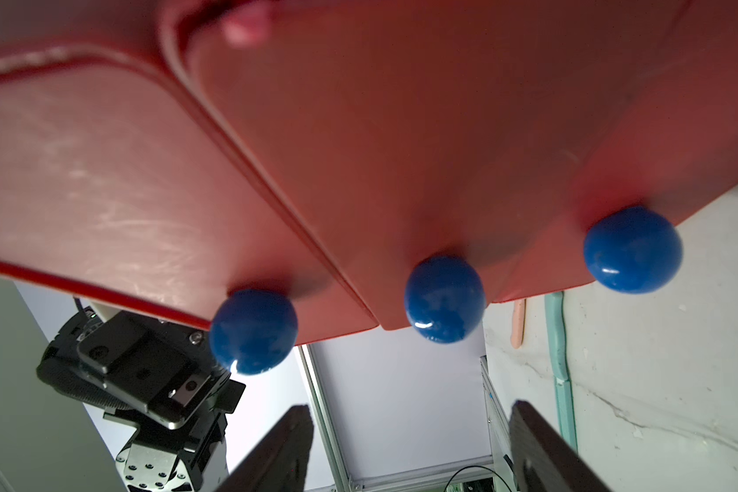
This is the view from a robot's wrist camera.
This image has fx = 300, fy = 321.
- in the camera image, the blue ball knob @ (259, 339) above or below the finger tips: above
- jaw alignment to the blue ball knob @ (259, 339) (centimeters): left by 5.1, up by 1.7
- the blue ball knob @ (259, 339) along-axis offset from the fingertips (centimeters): 1.5
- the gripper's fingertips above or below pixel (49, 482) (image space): above
